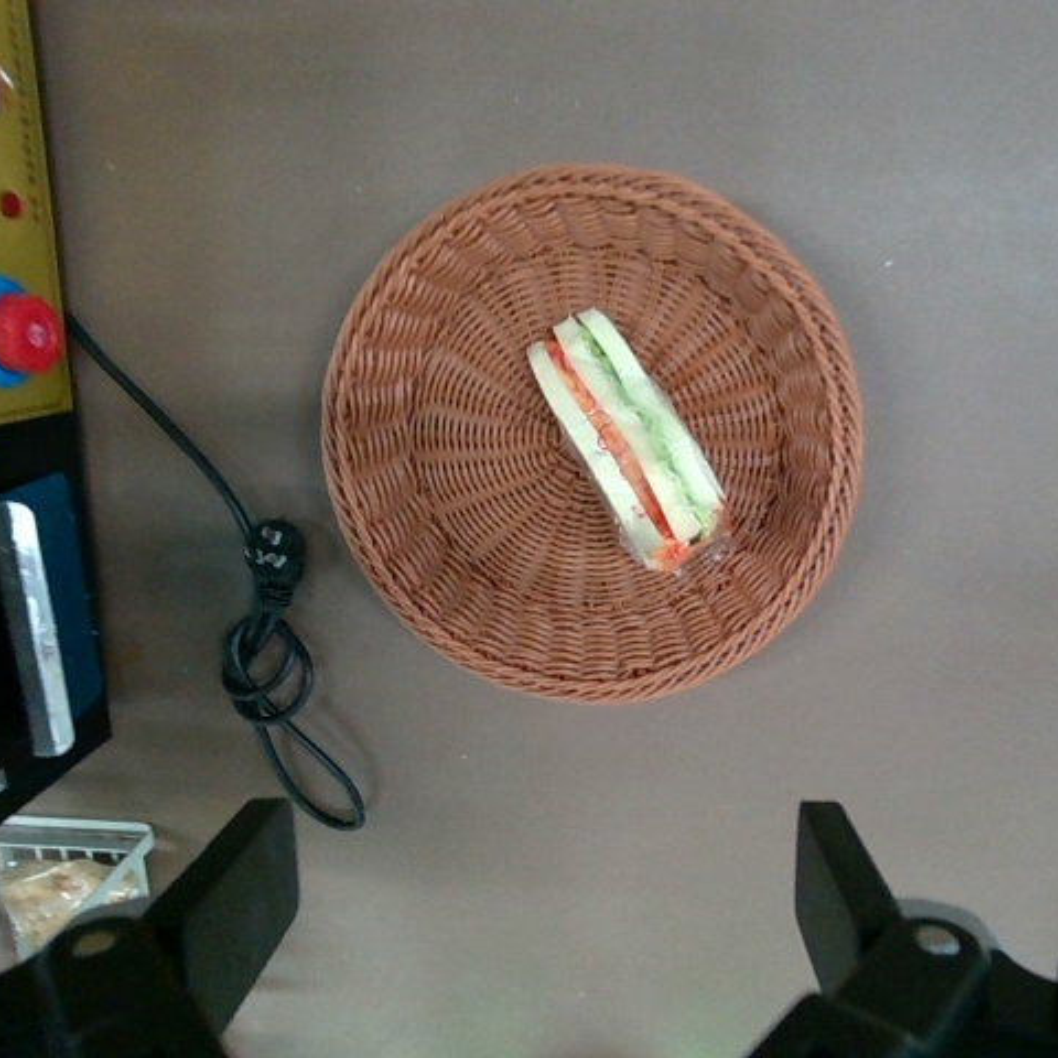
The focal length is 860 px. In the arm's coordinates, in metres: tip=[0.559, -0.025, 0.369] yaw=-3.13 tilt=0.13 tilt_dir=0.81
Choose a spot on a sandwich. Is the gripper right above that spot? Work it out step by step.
Sandwich: at (631, 444)
Going straight down, the gripper lands at: (634, 518)
Gap right in the image: about -0.003 m
Gap up in the image: about 0.031 m
Image right, in the arm's axes = (cos(yaw), sin(yaw)) = (cos(-3.13), sin(-3.13)) = (-1.000, -0.012)
Image up, in the arm's axes = (-sin(yaw), cos(yaw)) = (0.012, -1.000)
Move = gap right * image right + gap up * image up = -0.003 * (-1.000, -0.012) + 0.031 * (0.012, -1.000) = (0.003, -0.031) m
Goal = tip + move = (0.559, -0.025) + (0.003, -0.031) = (0.562, -0.056) m
Distance to move = sqrt(0.003^2 + (-0.031)^2) = 0.031 m
Lined up (within 0.02 m)? 0.031 >= 0.02, so no
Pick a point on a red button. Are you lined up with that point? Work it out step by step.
Red button: at (14, 331)
Going straight down, the gripper lands at: (634, 518)
Gap right in the image: about -0.326 m
Gap up in the image: about 0.089 m
Image right, in the arm's axes = (cos(yaw), sin(yaw)) = (cos(-3.13), sin(-3.13)) = (-1.000, -0.012)
Image up, in the arm's axes = (-sin(yaw), cos(yaw)) = (0.012, -1.000)
Move = gap right * image right + gap up * image up = -0.326 * (-1.000, -0.012) + 0.089 * (0.012, -1.000) = (0.327, -0.085) m
Goal = tip + move = (0.559, -0.025) + (0.327, -0.085) = (0.886, -0.110) m
Distance to move = sqrt(0.327^2 + (-0.085)^2) = 0.338 m
Lined up (within 0.02 m)? 0.338 >= 0.02, so no
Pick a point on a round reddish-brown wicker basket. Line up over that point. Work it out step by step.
Round reddish-brown wicker basket: at (455, 549)
Going straight down, the gripper lands at: (634, 518)
Gap right in the image: about -0.119 m
Gap up in the image: about -0.047 m
Image right, in the arm's axes = (cos(yaw), sin(yaw)) = (cos(-3.13), sin(-3.13)) = (-1.000, -0.012)
Image up, in the arm's axes = (-sin(yaw), cos(yaw)) = (0.012, -1.000)
Move = gap right * image right + gap up * image up = -0.119 * (-1.000, -0.012) + (-0.047) * (0.012, -1.000) = (0.118, 0.048) m
Goal = tip + move = (0.559, -0.025) + (0.118, 0.048) = (0.677, 0.023) m
Distance to move = sqrt(0.118^2 + 0.048^2) = 0.127 m
Lined up before the move (within 0.02 m)? 0.127 >= 0.02, so no
